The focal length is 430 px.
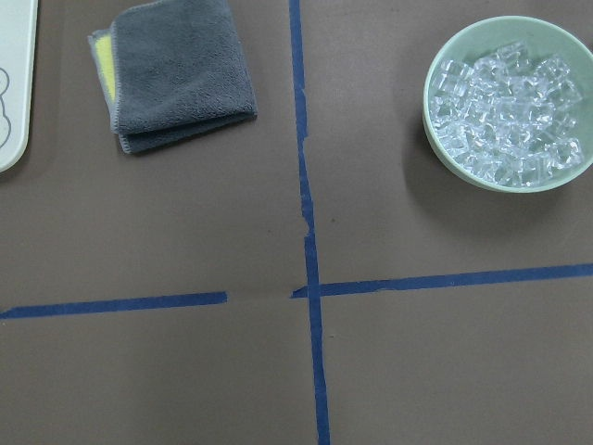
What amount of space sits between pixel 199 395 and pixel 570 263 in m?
0.320

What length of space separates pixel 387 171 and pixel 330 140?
0.056 metres

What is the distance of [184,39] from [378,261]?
25.7 cm

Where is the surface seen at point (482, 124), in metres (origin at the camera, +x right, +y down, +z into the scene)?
(0.144, -0.075, 0.335)

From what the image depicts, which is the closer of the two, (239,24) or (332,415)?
(332,415)

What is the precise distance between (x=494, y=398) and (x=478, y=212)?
14.8cm

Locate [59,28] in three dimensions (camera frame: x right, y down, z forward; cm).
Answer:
(-22.2, -18.0, 39.8)

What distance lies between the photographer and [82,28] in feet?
1.304

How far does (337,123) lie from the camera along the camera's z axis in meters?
0.374

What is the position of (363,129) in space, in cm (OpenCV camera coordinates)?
(5.7, -8.0, 37.2)

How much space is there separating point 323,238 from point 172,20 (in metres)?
0.236

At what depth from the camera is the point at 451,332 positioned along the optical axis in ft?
1.132

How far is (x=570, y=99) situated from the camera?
0.333 metres

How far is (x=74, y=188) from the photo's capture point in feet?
1.232

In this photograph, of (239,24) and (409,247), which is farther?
(239,24)

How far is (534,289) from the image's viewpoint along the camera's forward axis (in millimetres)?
347

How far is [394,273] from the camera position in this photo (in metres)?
0.354

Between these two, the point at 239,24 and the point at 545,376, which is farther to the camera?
the point at 239,24

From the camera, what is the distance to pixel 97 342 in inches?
14.03

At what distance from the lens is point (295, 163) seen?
0.370m

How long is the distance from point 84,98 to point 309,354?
0.986 ft
